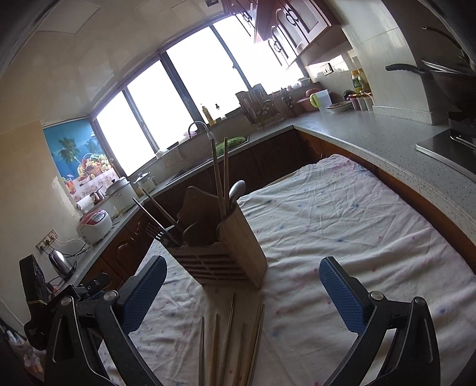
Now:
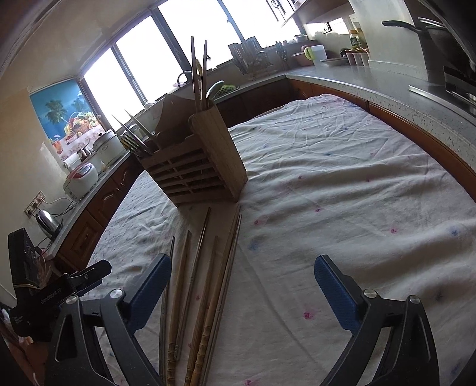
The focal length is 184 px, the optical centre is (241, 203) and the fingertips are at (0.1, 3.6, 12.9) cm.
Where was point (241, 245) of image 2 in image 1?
[265, 332]
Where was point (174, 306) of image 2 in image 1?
[210, 376]
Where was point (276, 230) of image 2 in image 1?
[294, 320]
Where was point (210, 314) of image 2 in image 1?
[242, 384]
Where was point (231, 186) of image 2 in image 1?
[254, 279]
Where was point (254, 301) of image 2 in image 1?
[277, 375]
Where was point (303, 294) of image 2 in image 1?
[314, 370]
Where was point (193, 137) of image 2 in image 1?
[220, 244]
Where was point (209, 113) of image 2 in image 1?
[233, 217]
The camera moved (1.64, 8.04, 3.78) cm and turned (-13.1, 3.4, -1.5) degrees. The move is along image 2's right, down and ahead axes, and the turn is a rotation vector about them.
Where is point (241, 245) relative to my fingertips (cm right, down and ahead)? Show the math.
In image 1: (265, 332)
Lens distortion: too large to triangulate
Estimated depth ≈ 20.9 cm
Right of the camera = (x − centre x) × depth / focal length = (241 − 241) × 20.9 / 184 = 0.0 cm
Down from the camera = (y − centre y) × depth / focal length = (245 − 203) × 20.9 / 184 = 4.8 cm
From the fingertips = (right, down, depth) − fingertips = (0.0, 4.8, 20.9) − (0.1, 3.6, 12.9) = (-0.1, 1.2, 8.0) cm
Between the fingers? no
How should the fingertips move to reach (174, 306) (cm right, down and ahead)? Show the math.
In image 1: (210, 376)
Lens distortion: large, but it mostly cancels out here
Without the rotation = (210, 376) rotated by (13.1, -3.4, 1.5) degrees = (201, 310)
Shift in x = 201 − 174 = 27 px
Pixels from centre = 201 − 241 = -40 px
Depth = (focal length × move right − pixels from centre × move ahead) / shift = (184 × 1.64 − (-40) × 3.78) / 27 = (301.76 − (-151.2)) / 27 = 452.96 / 27 = 16.8 cm
Right of the camera ≈ -7.4 cm
Down from the camera ≈ 11.2 cm
From the fingertips = (right, down, depth) − fingertips = (-7.4, 11.2, 16.8) − (0.1, 3.6, 12.9) = (-7.5, 7.6, 3.9) cm
Between the fingers? no
